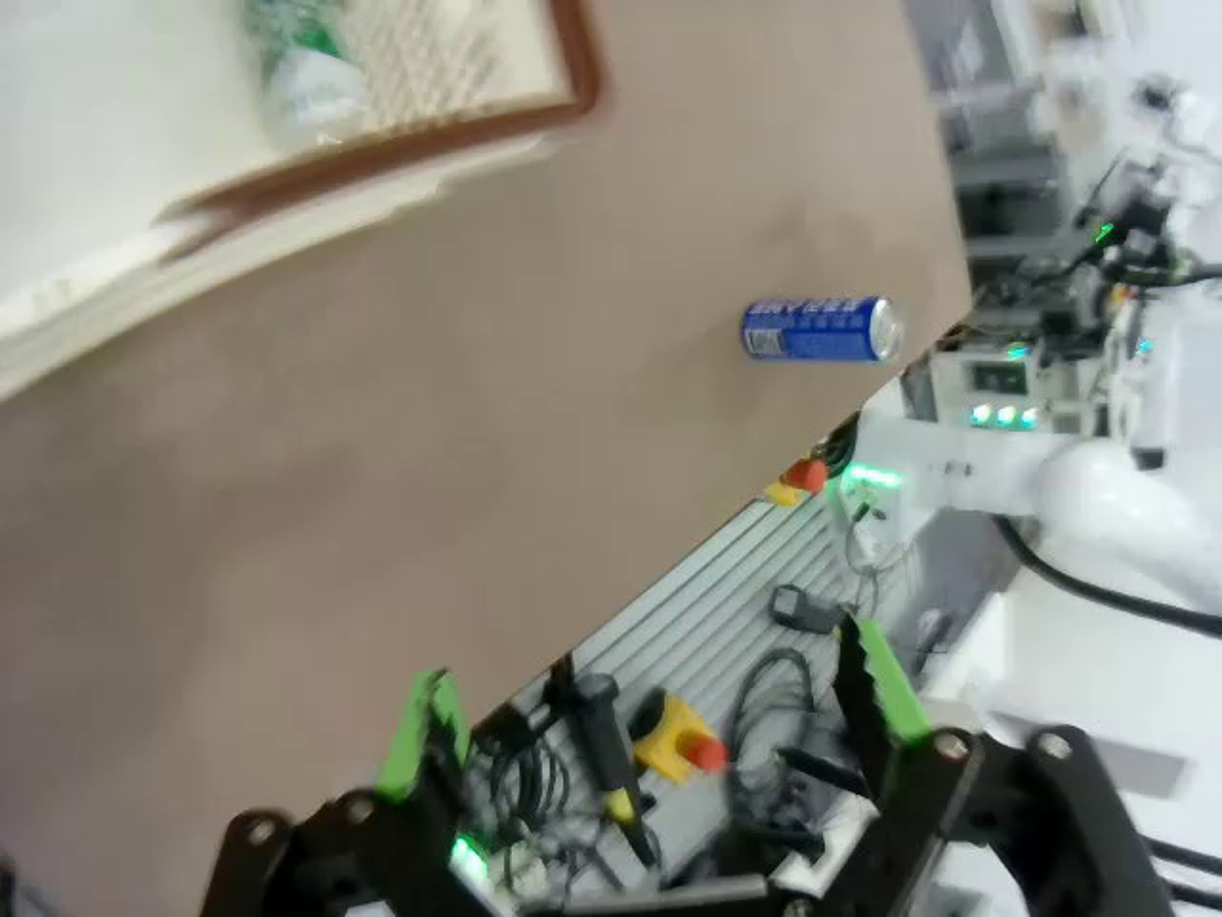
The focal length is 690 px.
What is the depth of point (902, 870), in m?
0.08
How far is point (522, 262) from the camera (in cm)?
44.3
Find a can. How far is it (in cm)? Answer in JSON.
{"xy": [860, 329], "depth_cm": 49.7}
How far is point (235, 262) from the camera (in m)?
0.33
